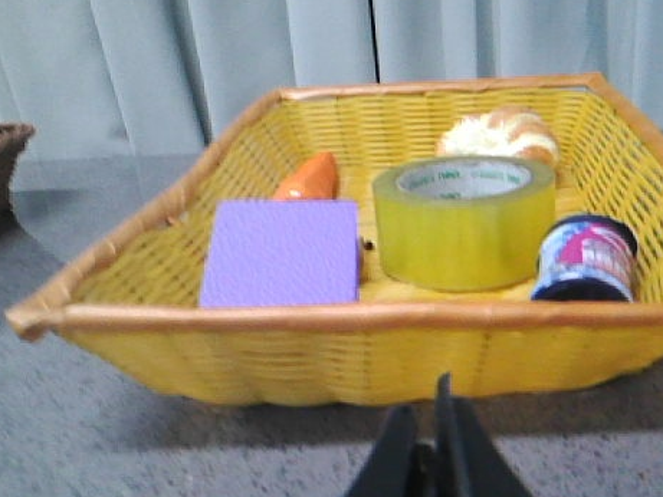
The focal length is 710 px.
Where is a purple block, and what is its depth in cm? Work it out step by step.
Pixel: (276, 252)
Endpoints: (209, 253), (357, 253)
Span in the image = 357 - 209 = 148 px
Actual span ≈ 6.0 cm
Depth = focal length * actual span / span in the image = 710 * 6.0 / 148 = 28.8 cm
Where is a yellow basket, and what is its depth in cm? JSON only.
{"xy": [226, 344], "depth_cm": 26.5}
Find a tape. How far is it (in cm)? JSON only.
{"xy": [462, 221], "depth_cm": 38.1}
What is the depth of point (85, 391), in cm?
34.3
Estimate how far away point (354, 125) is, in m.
0.601
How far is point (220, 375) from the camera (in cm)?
28.4
